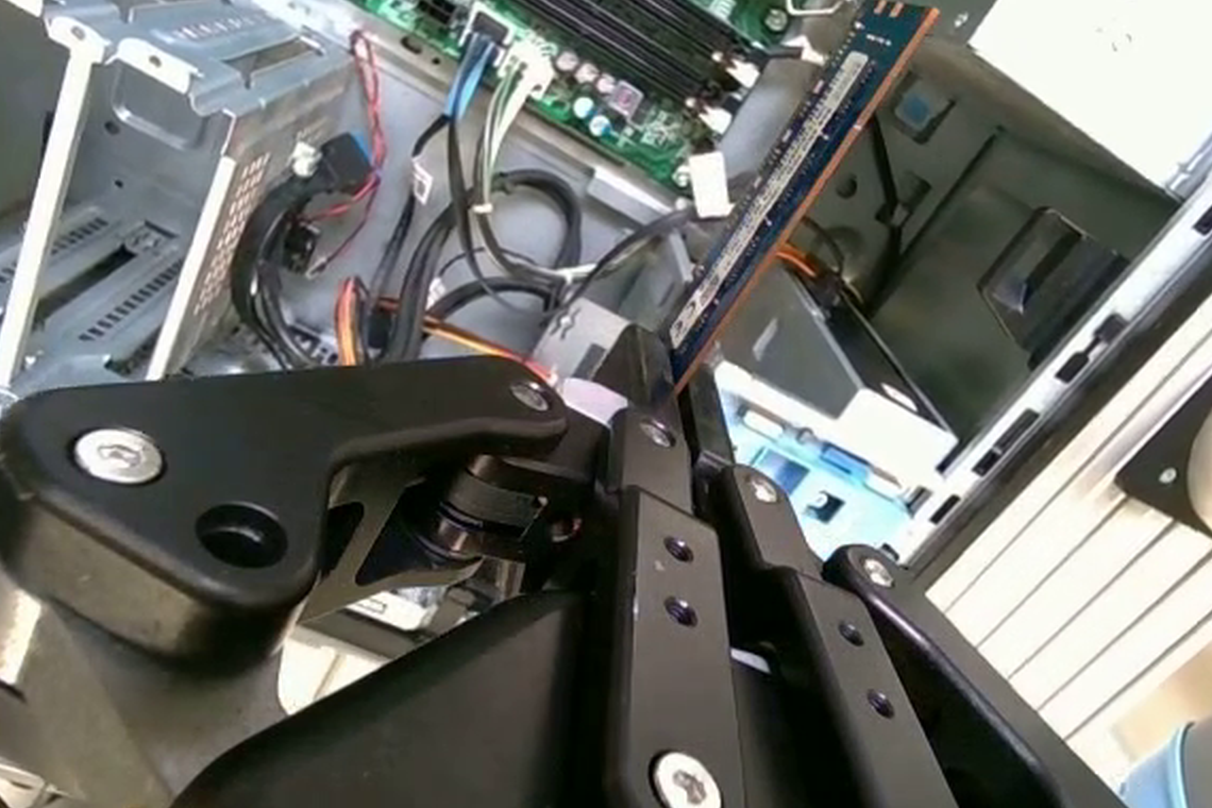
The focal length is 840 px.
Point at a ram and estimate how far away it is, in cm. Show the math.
Position in the image: (800, 186)
Edge pixels: (672, 363), (903, 4)
Size in pixels = sqrt((903 - 672)^2 + (363 - 4)^2) = 427 px
True size: about 6.9 cm
Distance = focal length * true size / size in pixels = 840 * 6.9 / 427 = 13.6 cm
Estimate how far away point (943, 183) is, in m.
0.382
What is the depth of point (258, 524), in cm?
7.1
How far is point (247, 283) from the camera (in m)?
0.294
